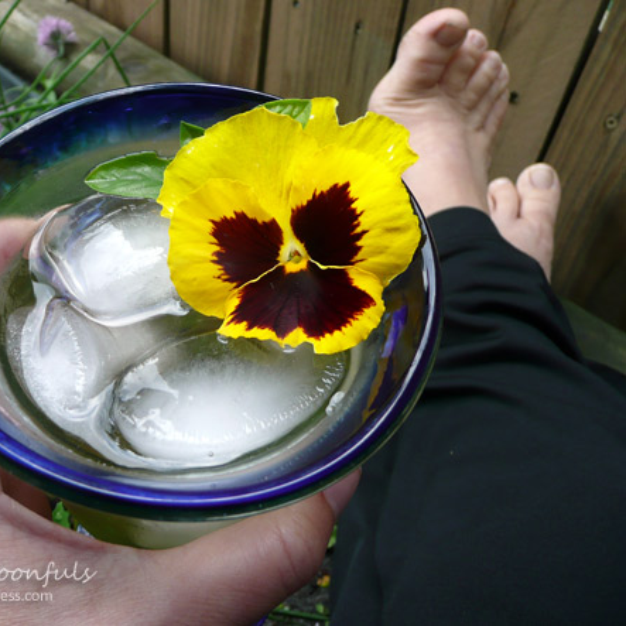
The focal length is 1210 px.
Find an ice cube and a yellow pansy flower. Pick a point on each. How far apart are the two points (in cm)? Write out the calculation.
Ice cube: at (219, 399), depth ≈ 28.1 cm
Yellow pansy flower: at (290, 225), depth ≈ 27.2 cm
Offset across the image ≈ 4.3 cm
Depth offset = 28.1 - 27.2 = 0.9 cm
Total distance = sqrt(offset across the image^2 + depth offset^2) = sqrt(4.3^2 + 0.9^2) = 4.4 cm
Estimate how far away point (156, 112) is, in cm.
29.7
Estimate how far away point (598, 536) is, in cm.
36.7
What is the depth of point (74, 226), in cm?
31.1
